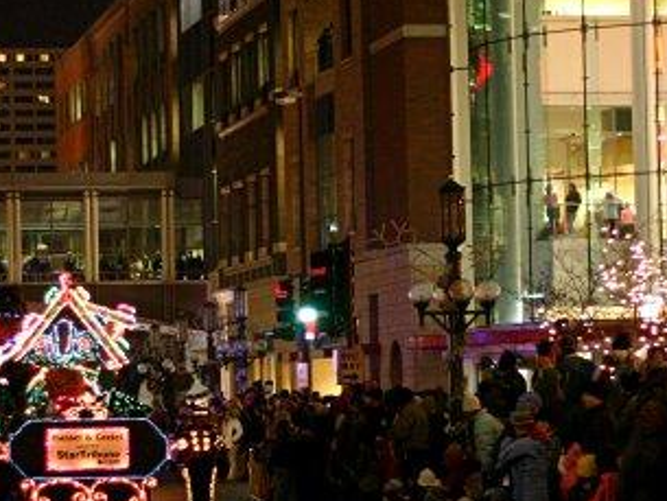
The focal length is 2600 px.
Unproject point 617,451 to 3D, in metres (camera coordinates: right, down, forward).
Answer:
(2.47, 1.75, 22.70)

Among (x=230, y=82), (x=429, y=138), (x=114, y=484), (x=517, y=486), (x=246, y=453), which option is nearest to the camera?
(x=517, y=486)

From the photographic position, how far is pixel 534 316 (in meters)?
50.8

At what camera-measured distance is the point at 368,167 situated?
191 ft

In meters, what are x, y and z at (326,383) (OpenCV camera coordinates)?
(-0.17, 3.42, 66.57)

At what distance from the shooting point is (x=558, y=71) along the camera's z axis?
2024 inches

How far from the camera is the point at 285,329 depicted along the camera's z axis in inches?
2650

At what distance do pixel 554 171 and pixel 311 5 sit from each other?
15648 mm

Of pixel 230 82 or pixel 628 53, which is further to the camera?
pixel 230 82

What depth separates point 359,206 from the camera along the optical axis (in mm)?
59357

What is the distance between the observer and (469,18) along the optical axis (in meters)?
54.4

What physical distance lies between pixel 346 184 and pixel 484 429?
113 feet

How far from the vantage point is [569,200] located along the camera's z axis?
5100 centimetres

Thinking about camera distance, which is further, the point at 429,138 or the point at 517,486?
the point at 429,138

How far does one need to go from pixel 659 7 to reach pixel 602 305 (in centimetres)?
622

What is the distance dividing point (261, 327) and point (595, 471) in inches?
2037

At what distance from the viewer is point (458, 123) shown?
55.3 meters

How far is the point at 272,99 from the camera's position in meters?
69.3

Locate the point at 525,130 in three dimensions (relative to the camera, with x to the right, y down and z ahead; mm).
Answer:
(3804, -2378, 51752)

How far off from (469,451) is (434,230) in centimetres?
2780

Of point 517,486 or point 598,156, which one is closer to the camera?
point 517,486

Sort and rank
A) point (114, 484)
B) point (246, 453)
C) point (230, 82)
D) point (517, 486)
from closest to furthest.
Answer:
1. point (517, 486)
2. point (114, 484)
3. point (246, 453)
4. point (230, 82)

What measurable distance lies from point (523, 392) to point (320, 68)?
37.1 metres
